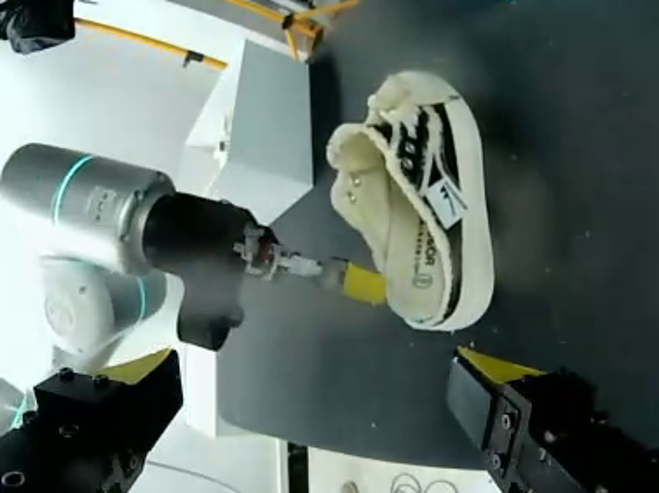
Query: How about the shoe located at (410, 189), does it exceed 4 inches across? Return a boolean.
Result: true
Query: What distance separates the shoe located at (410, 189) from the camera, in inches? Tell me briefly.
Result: Measured from the camera, the shoe located at (410, 189) is 10.4 inches away.
